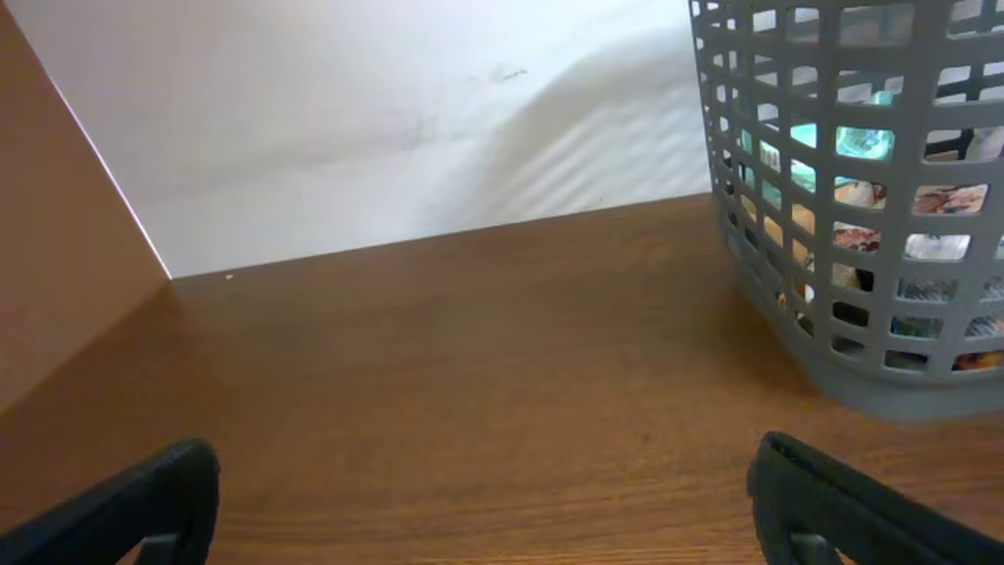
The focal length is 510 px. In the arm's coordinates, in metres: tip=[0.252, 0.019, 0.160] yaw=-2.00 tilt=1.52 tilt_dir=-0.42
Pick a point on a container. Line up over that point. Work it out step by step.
Container: pixel (816, 298)
Going straight down, the gripper lands: below the picture
Error right in the picture ≈ 0.157 m
Error up in the picture ≈ 0.174 m
Picture right, in the arm's axes = (cos(yaw), sin(yaw)) = (cos(-2.00), sin(-2.00)) = (-0.416, -0.909)
Picture up, in the arm's axes = (-sin(yaw), cos(yaw)) = (0.909, -0.416)
Move = error right × picture right + error up × picture up = 0.157 × (-0.416, -0.909) + 0.174 × (0.909, -0.416) = (0.093, -0.215) m
New position = tip + move = (0.252, 0.019) + (0.093, -0.215) = (0.345, -0.196) m
Distance to move = √(0.093² + (-0.215)²) = 0.234 m
Lined up before moving (within 0.02 m)? 0.234 ≥ 0.02, so no
